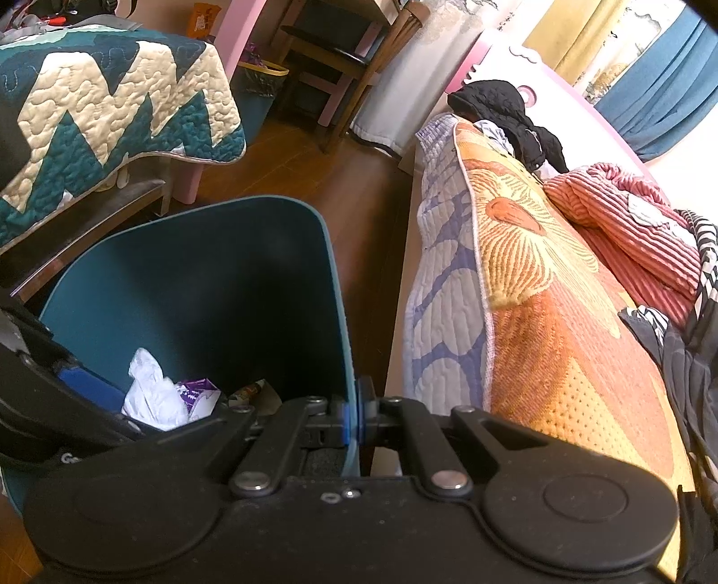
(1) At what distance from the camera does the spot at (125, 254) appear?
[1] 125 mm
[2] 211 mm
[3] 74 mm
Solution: 2
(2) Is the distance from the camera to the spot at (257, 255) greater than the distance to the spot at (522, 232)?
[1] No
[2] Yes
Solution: 1
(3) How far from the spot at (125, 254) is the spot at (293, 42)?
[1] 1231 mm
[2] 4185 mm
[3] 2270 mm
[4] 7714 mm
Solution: 1
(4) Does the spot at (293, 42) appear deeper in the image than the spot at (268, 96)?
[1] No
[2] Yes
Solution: 2
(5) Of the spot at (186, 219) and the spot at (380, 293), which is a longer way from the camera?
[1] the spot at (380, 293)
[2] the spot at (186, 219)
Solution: 1
